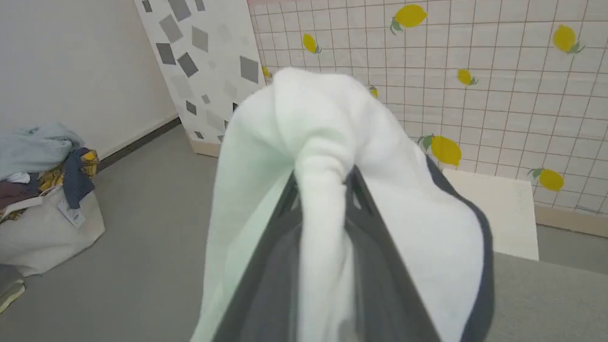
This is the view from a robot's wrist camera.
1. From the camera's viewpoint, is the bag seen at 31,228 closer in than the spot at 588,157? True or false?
false
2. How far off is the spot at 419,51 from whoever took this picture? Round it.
~0.72 meters
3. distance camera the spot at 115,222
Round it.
~1.19 meters
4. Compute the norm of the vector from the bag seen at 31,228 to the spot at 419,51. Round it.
~1.24 meters
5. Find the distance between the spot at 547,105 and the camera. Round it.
~0.65 meters
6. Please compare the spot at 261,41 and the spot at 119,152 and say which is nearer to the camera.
the spot at 261,41
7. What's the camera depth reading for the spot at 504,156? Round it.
~0.76 meters
